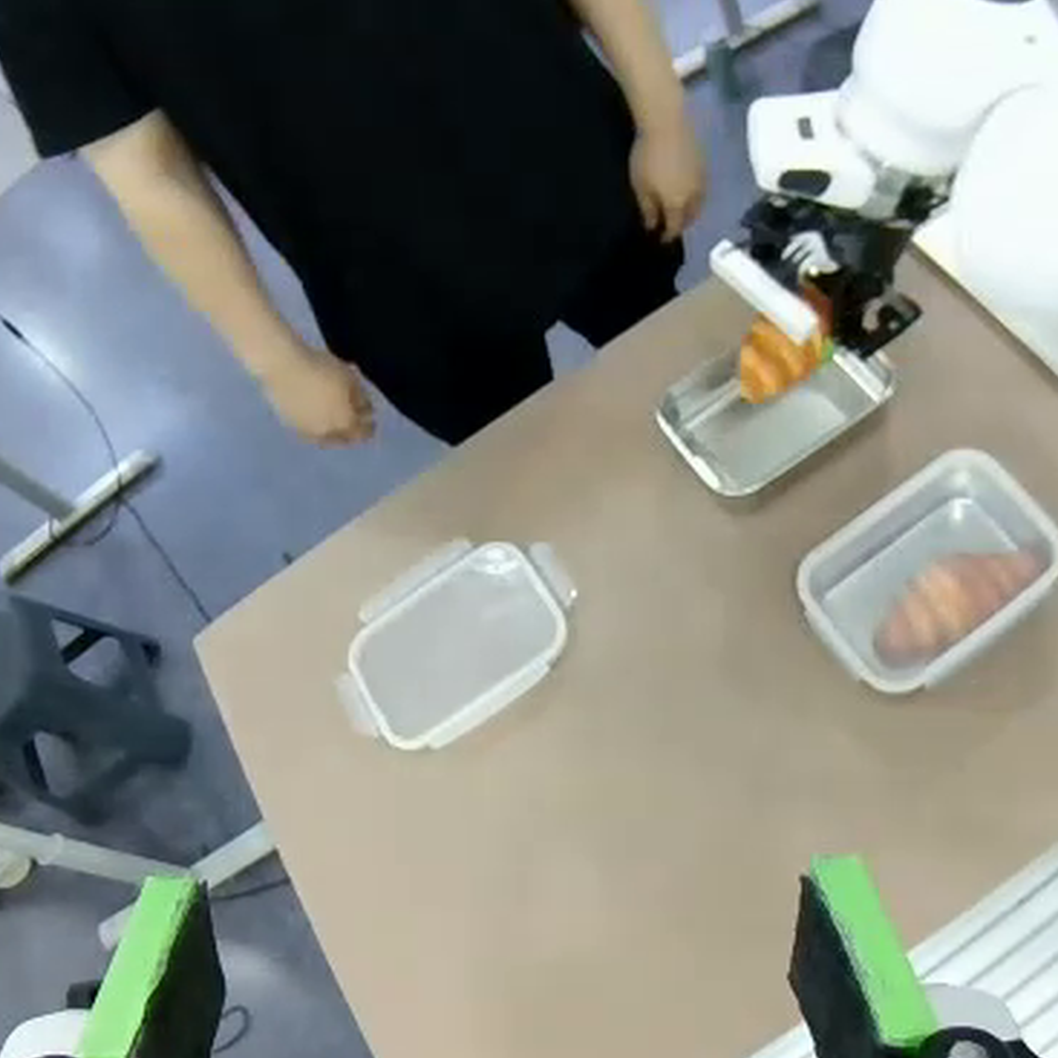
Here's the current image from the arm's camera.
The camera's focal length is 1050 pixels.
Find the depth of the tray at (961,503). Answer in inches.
31.3 in
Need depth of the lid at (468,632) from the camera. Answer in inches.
35.9 in
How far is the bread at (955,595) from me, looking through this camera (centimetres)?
73.8 cm
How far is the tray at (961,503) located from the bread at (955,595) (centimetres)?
10.0 cm
